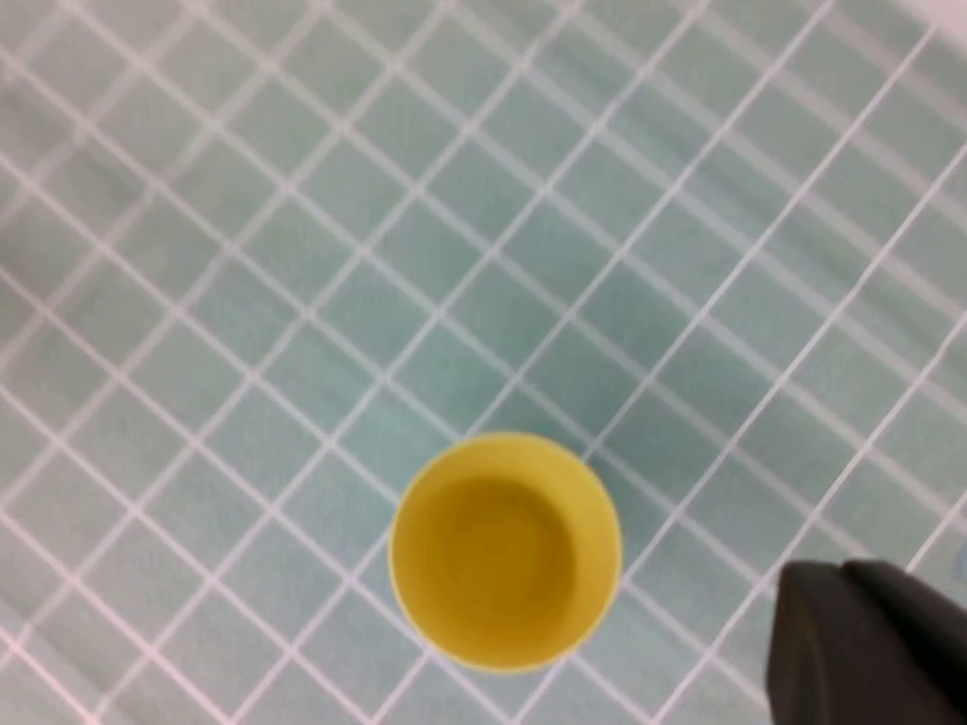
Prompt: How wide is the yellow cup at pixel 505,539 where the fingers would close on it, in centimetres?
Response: 8 cm

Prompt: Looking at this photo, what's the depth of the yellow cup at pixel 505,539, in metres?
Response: 0.40 m

